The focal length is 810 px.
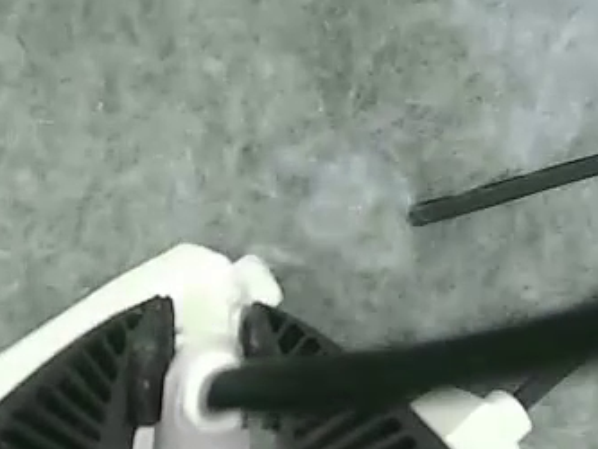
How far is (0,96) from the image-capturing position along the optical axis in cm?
13.8

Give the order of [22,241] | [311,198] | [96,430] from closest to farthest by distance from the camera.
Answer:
[96,430]
[22,241]
[311,198]

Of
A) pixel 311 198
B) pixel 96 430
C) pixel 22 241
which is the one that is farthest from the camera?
pixel 311 198

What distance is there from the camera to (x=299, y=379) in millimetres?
109

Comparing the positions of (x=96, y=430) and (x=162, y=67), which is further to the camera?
(x=162, y=67)

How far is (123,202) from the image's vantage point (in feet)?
0.489

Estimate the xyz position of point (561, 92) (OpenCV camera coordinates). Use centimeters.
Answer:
(5.8, -3.0, 18.3)

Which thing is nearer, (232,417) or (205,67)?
(232,417)

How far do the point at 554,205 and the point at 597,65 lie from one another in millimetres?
33

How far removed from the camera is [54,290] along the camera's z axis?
147 mm

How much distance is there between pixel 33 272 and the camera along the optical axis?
0.145 m

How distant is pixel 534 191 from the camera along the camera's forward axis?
0.603ft

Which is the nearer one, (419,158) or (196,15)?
(196,15)

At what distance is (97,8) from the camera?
0.466 ft

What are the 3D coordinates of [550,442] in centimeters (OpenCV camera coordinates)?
(5.9, 5.1, 19.7)

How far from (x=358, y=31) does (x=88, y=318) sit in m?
0.077

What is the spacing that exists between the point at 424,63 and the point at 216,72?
4.5cm

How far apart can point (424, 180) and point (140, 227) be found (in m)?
0.061

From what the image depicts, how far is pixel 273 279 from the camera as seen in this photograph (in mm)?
162

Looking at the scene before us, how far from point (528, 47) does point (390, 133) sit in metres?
0.038

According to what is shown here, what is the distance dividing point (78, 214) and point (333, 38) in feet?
0.198

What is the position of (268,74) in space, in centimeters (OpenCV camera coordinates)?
(-0.6, -2.9, 15.6)

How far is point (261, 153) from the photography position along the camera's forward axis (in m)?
0.158
